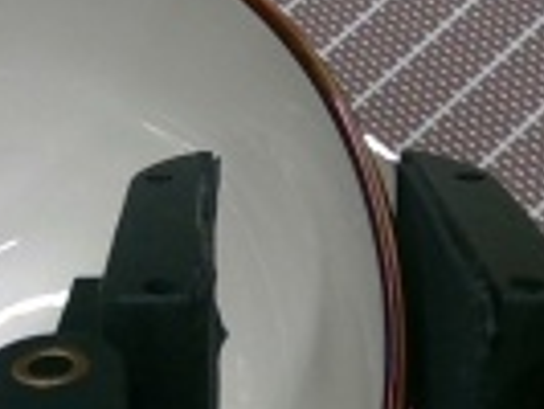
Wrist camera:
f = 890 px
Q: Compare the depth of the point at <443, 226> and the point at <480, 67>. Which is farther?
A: The point at <480, 67>.
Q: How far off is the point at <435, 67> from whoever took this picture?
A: 17.0 cm.
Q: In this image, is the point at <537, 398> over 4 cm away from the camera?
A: Yes.
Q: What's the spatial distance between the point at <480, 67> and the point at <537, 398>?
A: 9.9 cm.
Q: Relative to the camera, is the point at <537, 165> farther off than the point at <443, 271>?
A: Yes.
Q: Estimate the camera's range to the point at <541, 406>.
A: 8.1 cm.
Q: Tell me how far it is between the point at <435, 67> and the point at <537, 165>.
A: 2.7 cm.
